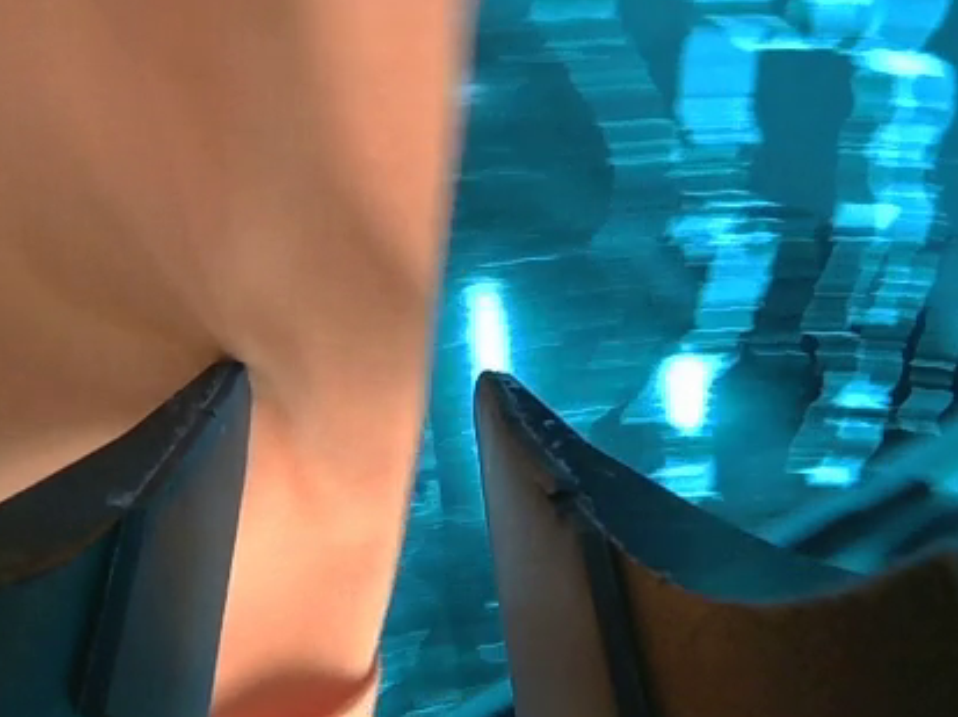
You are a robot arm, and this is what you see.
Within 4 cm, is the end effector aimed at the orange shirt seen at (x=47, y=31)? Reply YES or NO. NO
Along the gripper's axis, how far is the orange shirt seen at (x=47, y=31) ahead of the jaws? 0.8 in
